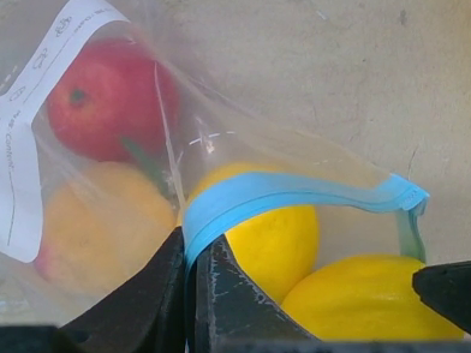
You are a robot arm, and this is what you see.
Q: Can you tell me which is farther away, the yellow fruit at (x=355, y=303) or the red apple at (x=114, y=94)?
A: the yellow fruit
B: the red apple
A: B
Q: Quick check: width of the red apple at (x=114, y=94)?
A: 23.1 cm
B: 6.8 cm
C: 12.5 cm
D: 3.7 cm
A: B
Q: Report the point-to-point distance between the red apple at (x=114, y=94) and the yellow fruit at (x=355, y=303).
A: 16.5 cm
B: 30.6 cm
A: A
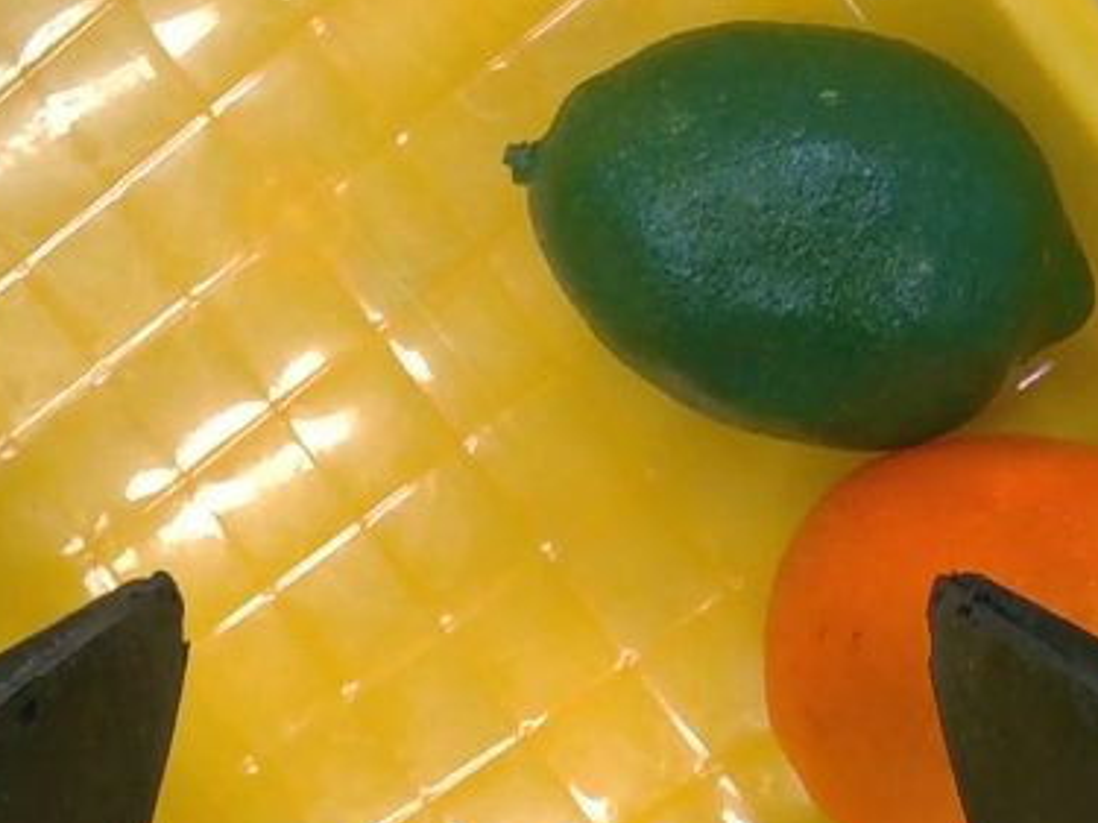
Q: Quick check: width of the green fruit at (x=800, y=229)?
A: 4.5 cm
B: 6.9 cm
C: 2.9 cm
A: B
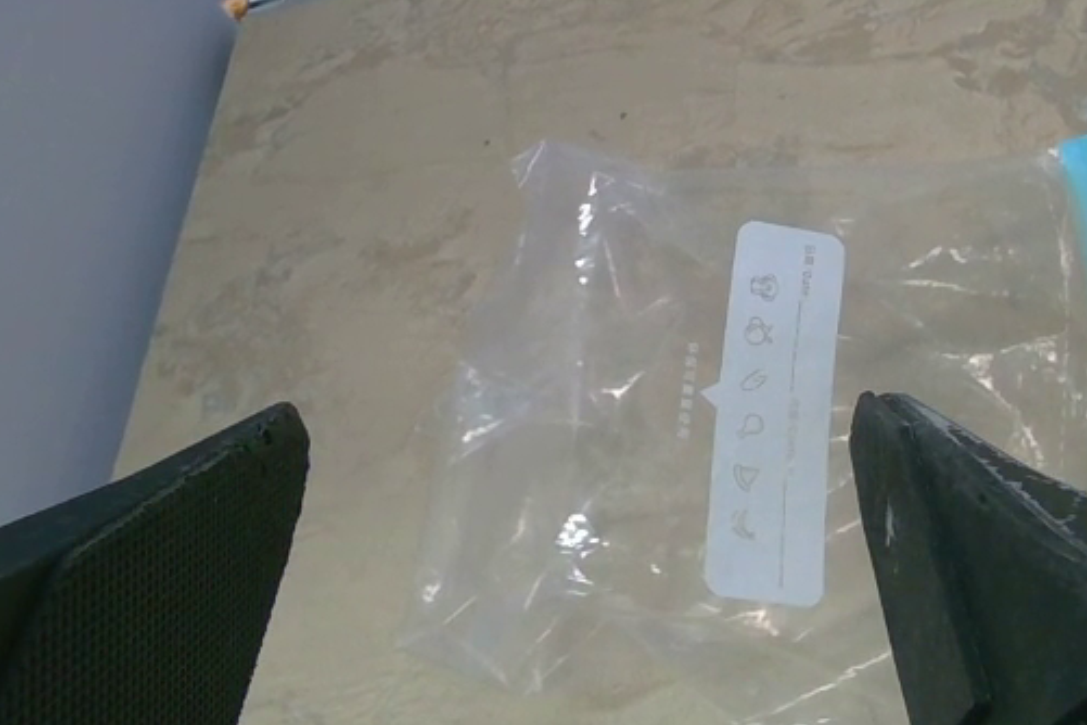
Q: Quick check: width of the white printed label at (x=773, y=393)?
A: 1.9 cm
B: 4.0 cm
C: 8.3 cm
D: 17.6 cm
A: B
